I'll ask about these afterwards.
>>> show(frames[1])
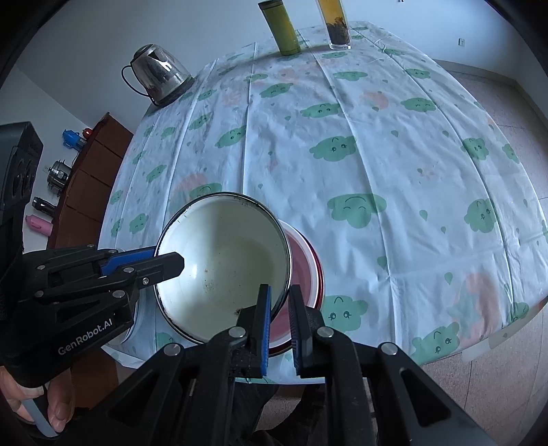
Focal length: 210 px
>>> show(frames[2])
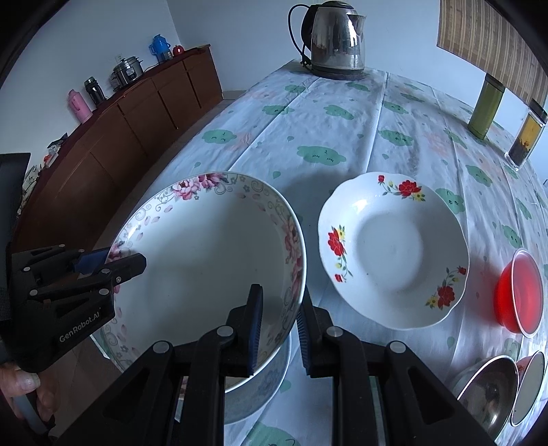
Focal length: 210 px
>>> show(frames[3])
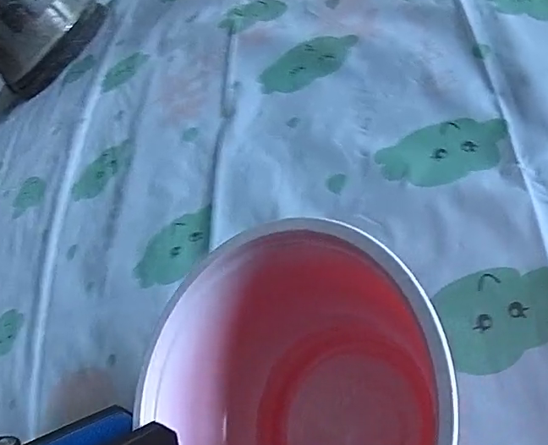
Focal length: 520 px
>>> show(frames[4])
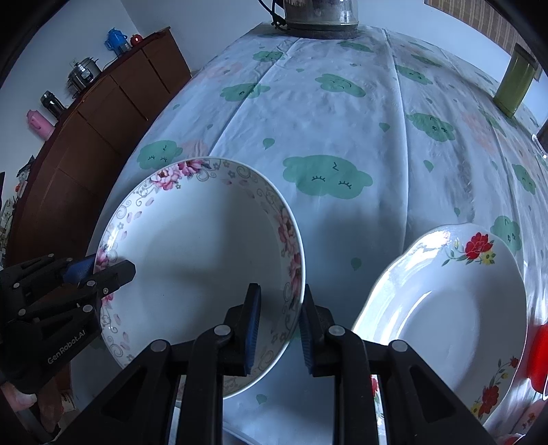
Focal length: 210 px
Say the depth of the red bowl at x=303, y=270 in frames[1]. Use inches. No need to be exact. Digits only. 6
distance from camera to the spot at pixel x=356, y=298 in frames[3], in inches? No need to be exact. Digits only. 6
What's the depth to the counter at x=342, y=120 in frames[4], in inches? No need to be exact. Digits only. 7
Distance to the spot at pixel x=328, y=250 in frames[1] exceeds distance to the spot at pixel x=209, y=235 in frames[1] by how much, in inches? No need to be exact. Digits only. 2
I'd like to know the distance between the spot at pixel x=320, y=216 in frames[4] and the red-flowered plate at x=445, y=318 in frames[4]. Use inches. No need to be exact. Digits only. 5
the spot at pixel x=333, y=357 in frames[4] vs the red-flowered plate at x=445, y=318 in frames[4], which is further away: red-flowered plate at x=445, y=318 in frames[4]
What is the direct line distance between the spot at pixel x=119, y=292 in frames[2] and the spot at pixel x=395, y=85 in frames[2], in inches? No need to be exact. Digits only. 29
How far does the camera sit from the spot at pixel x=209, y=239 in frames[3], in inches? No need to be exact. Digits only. 12
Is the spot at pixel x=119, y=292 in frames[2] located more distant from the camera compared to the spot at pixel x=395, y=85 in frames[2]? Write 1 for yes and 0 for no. 0
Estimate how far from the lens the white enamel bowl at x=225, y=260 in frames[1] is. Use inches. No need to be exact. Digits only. 7
